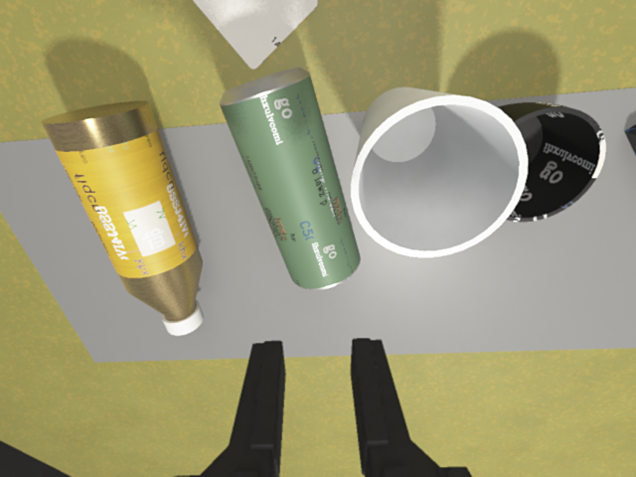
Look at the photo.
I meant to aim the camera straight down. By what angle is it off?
31 deg.
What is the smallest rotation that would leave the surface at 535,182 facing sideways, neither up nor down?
11 deg.
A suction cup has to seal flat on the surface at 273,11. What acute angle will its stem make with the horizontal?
90 deg.
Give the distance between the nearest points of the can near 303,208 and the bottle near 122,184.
0.045 metres.
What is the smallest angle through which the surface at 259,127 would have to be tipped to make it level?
7 deg.
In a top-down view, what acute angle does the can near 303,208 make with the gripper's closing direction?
75 deg.
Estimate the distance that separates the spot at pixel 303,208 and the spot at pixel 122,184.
0.105 metres.
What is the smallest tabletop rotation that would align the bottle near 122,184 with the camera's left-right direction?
84 deg.
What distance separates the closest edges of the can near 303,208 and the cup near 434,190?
0.017 metres.
